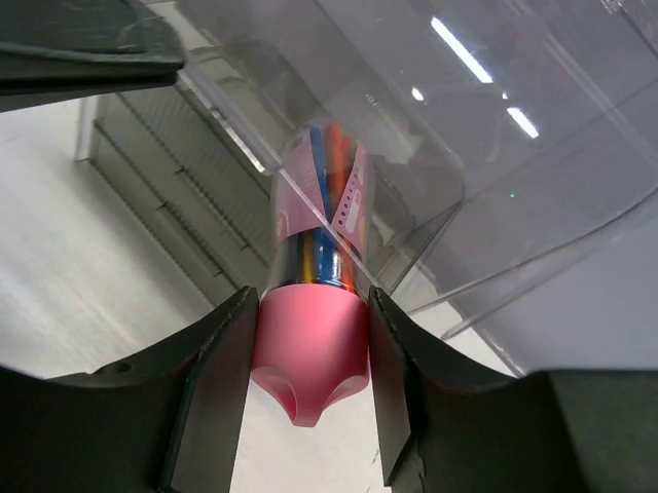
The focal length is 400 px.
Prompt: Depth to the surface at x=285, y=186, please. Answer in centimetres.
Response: About 16.2cm from the camera.

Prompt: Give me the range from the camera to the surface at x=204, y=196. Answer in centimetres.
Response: Roughly 28.6cm from the viewpoint.

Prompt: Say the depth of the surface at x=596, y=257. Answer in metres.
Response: I'd say 0.416m.

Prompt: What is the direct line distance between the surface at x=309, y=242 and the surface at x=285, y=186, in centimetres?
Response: Estimated: 3.2cm.

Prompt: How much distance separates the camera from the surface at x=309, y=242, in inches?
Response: 5.6in or so.

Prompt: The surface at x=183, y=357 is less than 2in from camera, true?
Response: no

